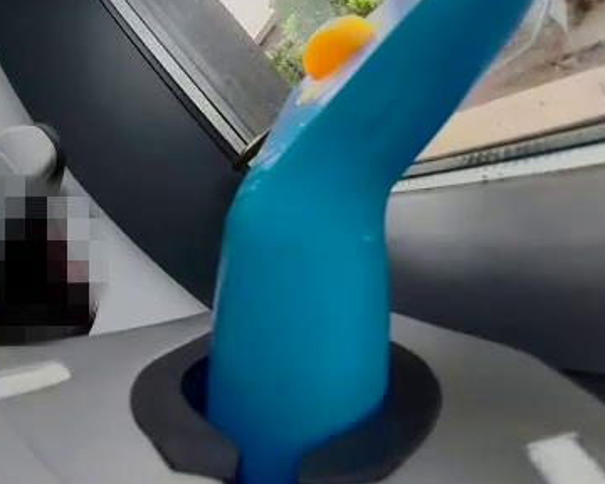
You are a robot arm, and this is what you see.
Operator: How far is the squeegee @ (347, 187) from me, looking through this camera?
A) 100 millimetres
B) 51 millimetres
Robot: B) 51 millimetres
Operator: Is it more than 100 millimetres from the camera to pixel (148, 63)?
A) Yes
B) No
Robot: A) Yes
Operator: How far is pixel (268, 222) from me, looking through this camera?
A) 97 millimetres
B) 26 millimetres
C) 187 millimetres
D) 50 millimetres
Robot: D) 50 millimetres
Operator: For this image, is pixel (247, 140) less than 300 millimetres away from the camera?
A) Yes
B) No
Robot: A) Yes
Operator: How far is pixel (210, 220) from where the picture was taken?
A) 30 millimetres
B) 116 millimetres
C) 59 millimetres
D) 228 millimetres
Robot: D) 228 millimetres
Operator: I want to know how far pixel (133, 106) is from the camera.
A) 58 millimetres
B) 100 millimetres
C) 173 millimetres
Robot: C) 173 millimetres
Operator: How far is pixel (247, 140) from the squeegee @ (347, 187)?
A) 109 millimetres
B) 203 millimetres
C) 59 millimetres
Robot: B) 203 millimetres
